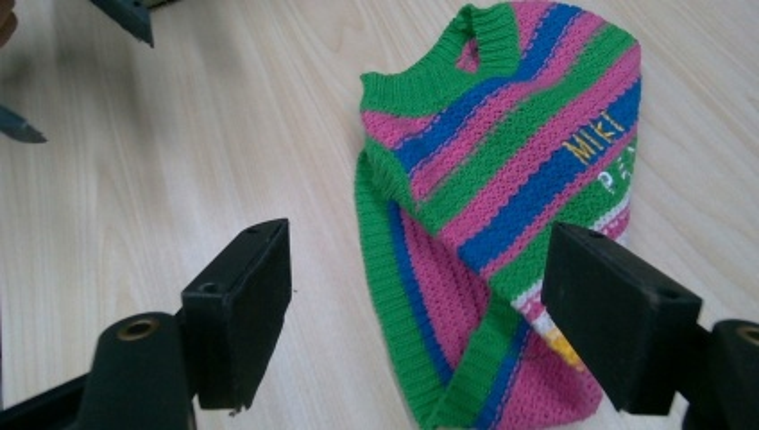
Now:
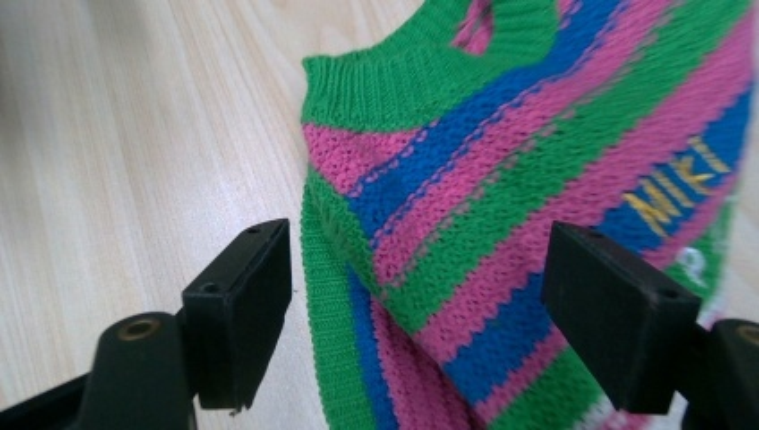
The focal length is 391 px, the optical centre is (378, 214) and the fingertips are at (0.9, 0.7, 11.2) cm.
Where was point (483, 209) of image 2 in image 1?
[478, 161]
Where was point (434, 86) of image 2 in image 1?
[444, 88]
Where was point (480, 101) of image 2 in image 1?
[473, 94]
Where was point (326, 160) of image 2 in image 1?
[379, 129]
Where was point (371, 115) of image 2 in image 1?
[404, 107]
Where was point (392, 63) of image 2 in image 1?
[418, 76]
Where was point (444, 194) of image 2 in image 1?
[452, 153]
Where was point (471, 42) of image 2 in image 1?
[465, 69]
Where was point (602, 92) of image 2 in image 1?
[547, 89]
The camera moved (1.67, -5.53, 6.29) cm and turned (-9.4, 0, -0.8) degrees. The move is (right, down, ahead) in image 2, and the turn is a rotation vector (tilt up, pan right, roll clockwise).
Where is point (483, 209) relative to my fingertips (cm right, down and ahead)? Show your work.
Match in image 1: (478, 161)
Lens distortion: small
Corrected for the turn = (478, 161) rotated by (9.4, 0, 0.8) degrees = (483, 95)
Shift in y = 95 − 209 = -114 px
Pixels from centre = 95 − 214 = -119 px
Depth = (focal length × move down − pixels from centre × move ahead) ÷ shift = (391 × (-5.53) − (-119) × 6.29) ÷ (-114) = (-2162.23 − (-748.51)) ÷ (-114) = -1413.72 ÷ (-114) = 12.4 cm
Right of the camera = (x − centre x) × depth ÷ focal length = (483 − 378) × 12.4 ÷ 391 = 3.3 cm
Down from the camera = (y − centre y) × depth ÷ focal length = (209 − 214) × 12.4 ÷ 391 = -0.2 cm
Offset = (right, down, depth) − fingertips = (3.3, -0.2, 12.4) − (0.9, 0.7, 11.2) = (2.4, -0.9, 1.2) cm
Between the fingers? maybe
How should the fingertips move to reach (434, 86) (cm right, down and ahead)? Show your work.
Match in image 1: (444, 88)
Lens distortion: small
Corrected for the turn = (444, 88) rotated by (9.4, 0, 0.8) degrees = (451, 14)
Shift in y = 14 − 86 = -72 px
Pixels from centre = 14 − 214 = -200 px
Depth = (focal length × move down − pixels from centre × move ahead) ÷ shift = (391 × (-5.53) − (-200) × 6.29) ÷ (-72) = (-2162.23 − (-1258)) ÷ (-72) = -904.23 ÷ (-72) = 12.6 cm
Right of the camera = (x − centre x) × depth ÷ focal length = (434 − 378) × 12.6 ÷ 391 = 1.8 cm
Down from the camera = (y − centre y) × depth ÷ focal length = (86 − 214) × 12.6 ÷ 391 = -4.1 cm
Offset = (right, down, depth) − fingertips = (1.8, -4.1, 12.6) − (0.9, 0.7, 11.2) = (0.9, -4.8, 1.4) cm
Between the fingers? no
